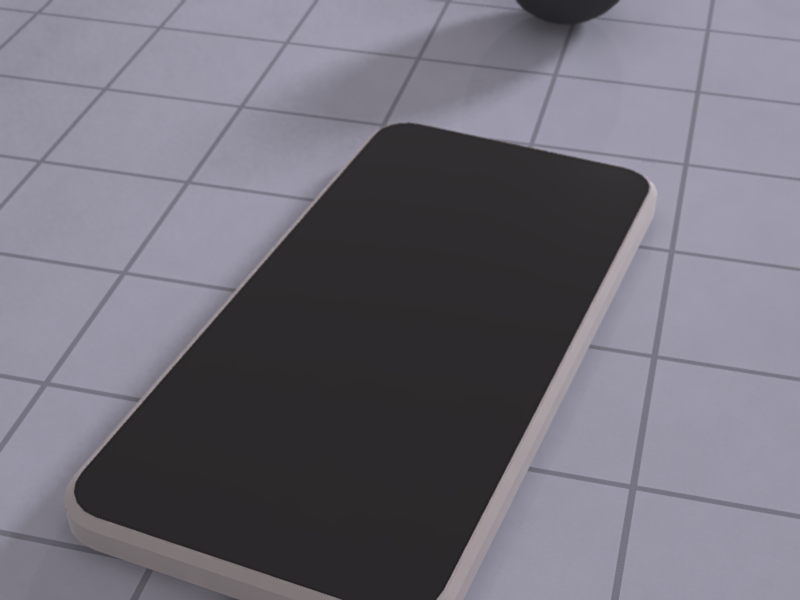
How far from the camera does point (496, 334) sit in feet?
0.948

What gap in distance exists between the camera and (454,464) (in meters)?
0.258

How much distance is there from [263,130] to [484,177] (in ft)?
0.227

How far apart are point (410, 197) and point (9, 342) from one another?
100 millimetres

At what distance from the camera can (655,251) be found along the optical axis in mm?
328

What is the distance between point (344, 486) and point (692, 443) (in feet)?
0.237

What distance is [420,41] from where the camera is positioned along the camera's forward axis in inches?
16.42

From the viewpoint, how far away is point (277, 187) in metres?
0.350

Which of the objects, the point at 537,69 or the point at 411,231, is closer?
the point at 411,231

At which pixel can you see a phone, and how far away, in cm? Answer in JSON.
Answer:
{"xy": [373, 377], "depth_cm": 27.8}

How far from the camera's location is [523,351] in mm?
285

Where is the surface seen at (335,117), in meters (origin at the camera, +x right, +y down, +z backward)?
(-0.018, -0.050, -0.379)

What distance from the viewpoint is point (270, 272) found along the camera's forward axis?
0.307m

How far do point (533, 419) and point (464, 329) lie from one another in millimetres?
31

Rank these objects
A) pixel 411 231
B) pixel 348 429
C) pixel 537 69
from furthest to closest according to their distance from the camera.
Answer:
pixel 537 69 → pixel 411 231 → pixel 348 429

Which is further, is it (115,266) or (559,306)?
(115,266)

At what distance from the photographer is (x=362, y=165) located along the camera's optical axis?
13.52 inches

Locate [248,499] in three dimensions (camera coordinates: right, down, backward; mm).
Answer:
(-28, 36, -250)
